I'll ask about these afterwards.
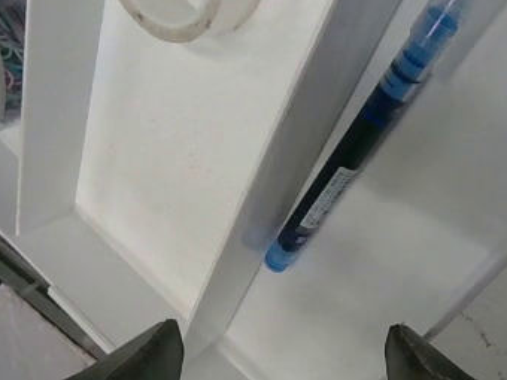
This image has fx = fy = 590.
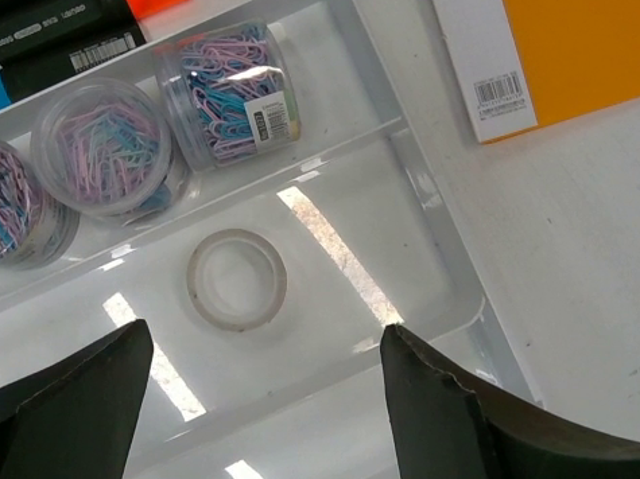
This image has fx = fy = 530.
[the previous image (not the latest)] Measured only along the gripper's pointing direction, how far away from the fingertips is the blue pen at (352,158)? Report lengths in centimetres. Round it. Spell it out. Six centimetres
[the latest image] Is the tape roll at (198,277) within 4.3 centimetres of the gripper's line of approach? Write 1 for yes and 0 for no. 0
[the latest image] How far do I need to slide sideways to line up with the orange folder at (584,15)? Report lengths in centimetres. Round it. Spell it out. Sixteen centimetres right
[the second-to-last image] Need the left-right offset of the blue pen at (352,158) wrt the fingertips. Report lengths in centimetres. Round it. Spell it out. Two centimetres right
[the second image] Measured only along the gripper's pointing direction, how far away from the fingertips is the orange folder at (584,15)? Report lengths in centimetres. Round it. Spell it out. Twenty centimetres
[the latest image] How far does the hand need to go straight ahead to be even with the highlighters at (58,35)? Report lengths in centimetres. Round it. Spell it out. Eighteen centimetres
